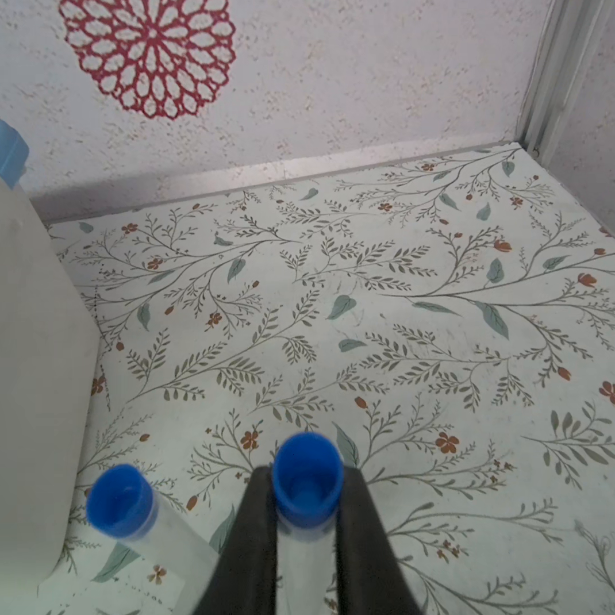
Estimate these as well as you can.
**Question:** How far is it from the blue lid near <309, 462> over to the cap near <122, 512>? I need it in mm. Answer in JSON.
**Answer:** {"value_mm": 69}

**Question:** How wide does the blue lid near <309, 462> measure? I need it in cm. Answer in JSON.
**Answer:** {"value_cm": 1.5}

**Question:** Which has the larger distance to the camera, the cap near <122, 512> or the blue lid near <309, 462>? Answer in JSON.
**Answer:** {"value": "cap"}

